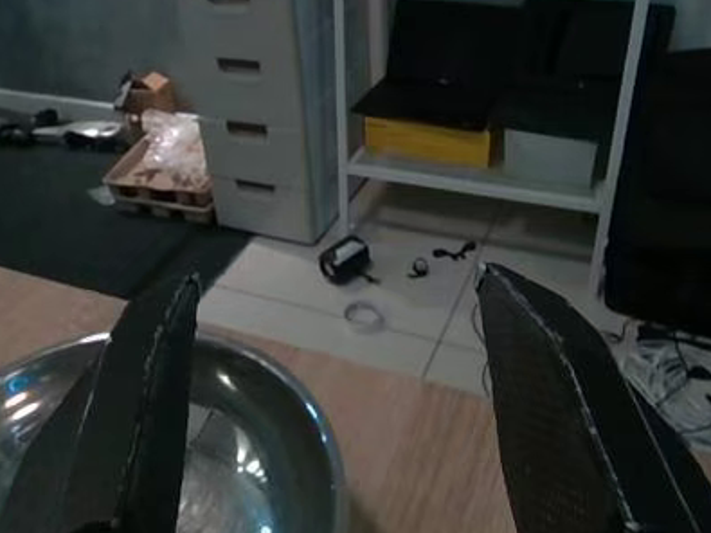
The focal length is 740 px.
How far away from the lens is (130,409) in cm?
7.2

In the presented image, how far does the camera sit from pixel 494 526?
356 millimetres

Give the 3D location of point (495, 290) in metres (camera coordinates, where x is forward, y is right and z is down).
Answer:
(0.110, 0.020, 0.003)

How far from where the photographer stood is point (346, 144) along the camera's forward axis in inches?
53.71

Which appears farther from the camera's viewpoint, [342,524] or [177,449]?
[342,524]

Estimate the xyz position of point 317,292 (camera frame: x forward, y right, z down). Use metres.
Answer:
(1.397, -0.072, 0.048)

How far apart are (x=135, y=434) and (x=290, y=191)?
138.8 cm

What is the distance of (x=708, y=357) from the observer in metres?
1.248

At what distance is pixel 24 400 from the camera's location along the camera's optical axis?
35.3 centimetres

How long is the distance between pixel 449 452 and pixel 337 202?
3.817 feet

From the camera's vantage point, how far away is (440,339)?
1295mm

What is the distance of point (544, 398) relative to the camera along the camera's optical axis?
3.39 inches

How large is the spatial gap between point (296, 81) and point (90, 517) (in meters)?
1.289

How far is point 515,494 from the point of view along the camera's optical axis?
0.306 ft

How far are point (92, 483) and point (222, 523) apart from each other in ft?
0.900

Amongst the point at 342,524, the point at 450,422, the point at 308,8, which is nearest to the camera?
the point at 342,524

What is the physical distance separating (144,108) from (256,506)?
1.573 m

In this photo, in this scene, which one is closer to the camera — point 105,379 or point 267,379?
point 105,379

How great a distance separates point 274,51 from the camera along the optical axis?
1.273 meters

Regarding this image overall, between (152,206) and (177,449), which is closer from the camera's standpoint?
(177,449)

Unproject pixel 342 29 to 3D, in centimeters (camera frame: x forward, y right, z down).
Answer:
(127.4, -2.1, -41.9)

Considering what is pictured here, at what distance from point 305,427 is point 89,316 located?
0.776 ft

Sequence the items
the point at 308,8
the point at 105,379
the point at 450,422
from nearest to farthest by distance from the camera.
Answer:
the point at 105,379 < the point at 450,422 < the point at 308,8
